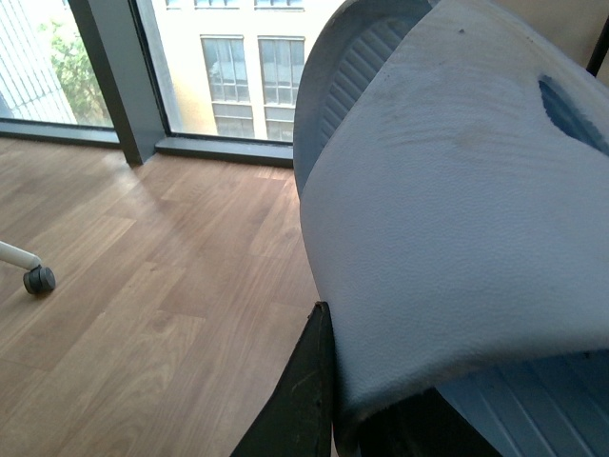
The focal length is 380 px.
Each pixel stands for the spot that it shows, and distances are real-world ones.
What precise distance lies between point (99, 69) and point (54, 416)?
907 mm

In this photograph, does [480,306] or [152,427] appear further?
[152,427]

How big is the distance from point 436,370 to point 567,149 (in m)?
0.047

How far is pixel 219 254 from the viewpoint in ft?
2.853

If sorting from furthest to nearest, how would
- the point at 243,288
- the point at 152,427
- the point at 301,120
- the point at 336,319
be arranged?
the point at 243,288, the point at 152,427, the point at 301,120, the point at 336,319

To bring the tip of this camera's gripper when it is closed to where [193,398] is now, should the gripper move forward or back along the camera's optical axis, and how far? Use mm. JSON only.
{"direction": "forward", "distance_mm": 497}

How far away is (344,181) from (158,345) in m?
0.682

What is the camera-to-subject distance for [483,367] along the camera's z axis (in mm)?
61

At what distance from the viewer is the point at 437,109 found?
0.279 feet

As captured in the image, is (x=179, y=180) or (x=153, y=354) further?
(x=179, y=180)

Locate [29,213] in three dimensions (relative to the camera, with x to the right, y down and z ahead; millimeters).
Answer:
(-783, -55, 1071)

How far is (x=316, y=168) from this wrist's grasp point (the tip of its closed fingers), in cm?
4.4

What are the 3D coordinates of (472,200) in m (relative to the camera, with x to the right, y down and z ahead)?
(0.031, -0.006, 0.069)

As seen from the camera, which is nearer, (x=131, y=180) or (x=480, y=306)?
(x=480, y=306)

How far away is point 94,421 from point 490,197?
0.690m

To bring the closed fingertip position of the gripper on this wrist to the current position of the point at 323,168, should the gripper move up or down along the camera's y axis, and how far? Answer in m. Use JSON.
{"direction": "up", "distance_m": 0.040}

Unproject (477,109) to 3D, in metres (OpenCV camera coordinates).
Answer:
(0.037, -0.026, 0.081)

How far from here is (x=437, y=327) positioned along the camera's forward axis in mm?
63

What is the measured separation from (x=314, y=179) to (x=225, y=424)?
1.818 ft

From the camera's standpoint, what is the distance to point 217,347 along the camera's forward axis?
673 mm

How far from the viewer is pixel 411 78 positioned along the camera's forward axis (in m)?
0.094

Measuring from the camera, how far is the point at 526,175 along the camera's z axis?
68 mm

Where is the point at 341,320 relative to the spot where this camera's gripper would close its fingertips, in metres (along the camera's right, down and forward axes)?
(-0.001, -0.003, -0.020)

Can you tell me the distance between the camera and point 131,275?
834mm

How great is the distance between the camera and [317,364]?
0.069 metres

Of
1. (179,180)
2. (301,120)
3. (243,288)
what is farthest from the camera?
(179,180)

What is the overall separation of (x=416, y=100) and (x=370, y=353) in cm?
5.9
